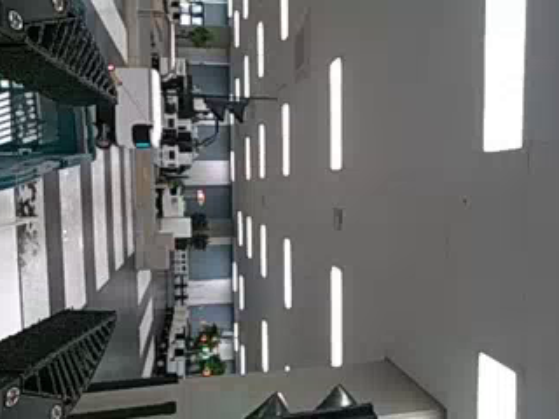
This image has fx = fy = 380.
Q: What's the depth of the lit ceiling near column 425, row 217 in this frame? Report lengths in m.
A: 2.820
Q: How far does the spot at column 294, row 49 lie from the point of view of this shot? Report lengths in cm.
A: 606.0
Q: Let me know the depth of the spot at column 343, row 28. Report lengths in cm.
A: 421.6
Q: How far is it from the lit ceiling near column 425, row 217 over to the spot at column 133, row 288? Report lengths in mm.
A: 4866
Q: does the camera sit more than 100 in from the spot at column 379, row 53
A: Yes
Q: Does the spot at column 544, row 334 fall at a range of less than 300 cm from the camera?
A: Yes
